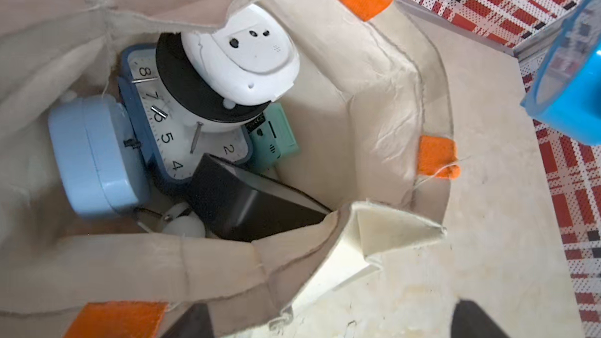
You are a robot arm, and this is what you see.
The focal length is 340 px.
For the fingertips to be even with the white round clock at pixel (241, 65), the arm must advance 21.4 cm.
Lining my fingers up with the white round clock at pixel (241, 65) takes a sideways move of 7.6 cm left.
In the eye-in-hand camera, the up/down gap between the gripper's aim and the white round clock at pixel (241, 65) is 0.7 cm up.
